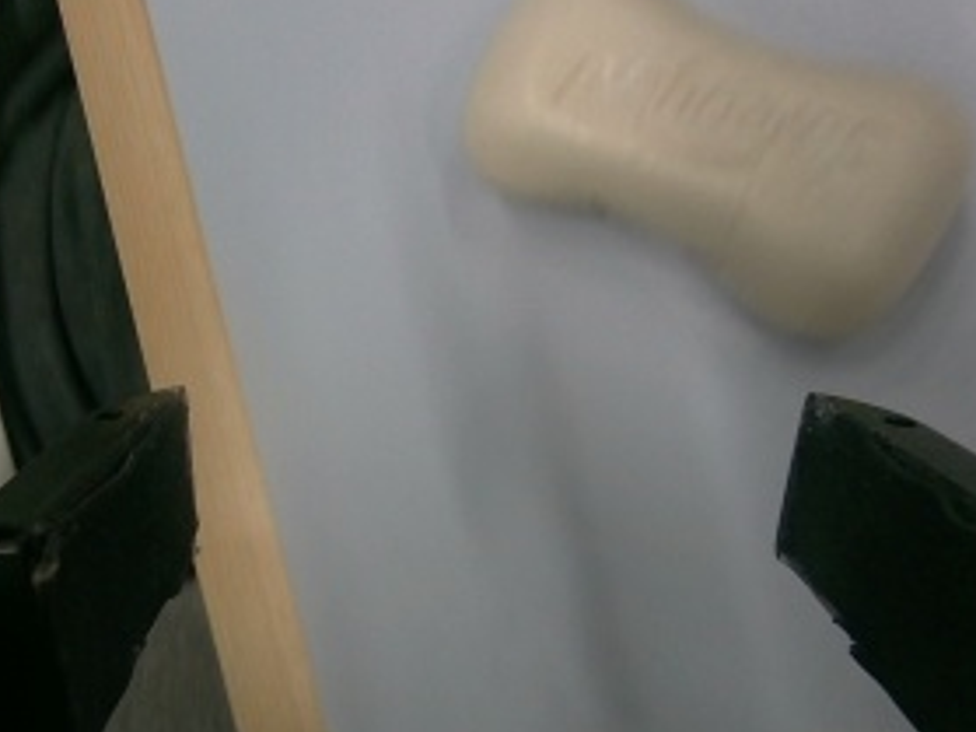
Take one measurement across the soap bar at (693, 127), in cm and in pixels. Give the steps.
Physical span ≈ 9.3 cm
Edge pixels: (500, 32), (936, 247)
Span in pixels = √((936 − 500)² + (247 − 32)²) = 486 px
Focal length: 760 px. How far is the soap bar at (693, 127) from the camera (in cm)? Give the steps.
Depth = focal length × physical span / span in pixels = 760 × 9.3 / 486 = 14.5 cm
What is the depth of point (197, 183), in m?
0.189
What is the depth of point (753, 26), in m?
0.163
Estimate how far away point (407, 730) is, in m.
0.179
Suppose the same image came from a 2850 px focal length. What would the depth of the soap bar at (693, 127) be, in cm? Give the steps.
Depth = focal length × physical span / span in pixels = 2850 × 9.3 / 486 = 54.5 cm
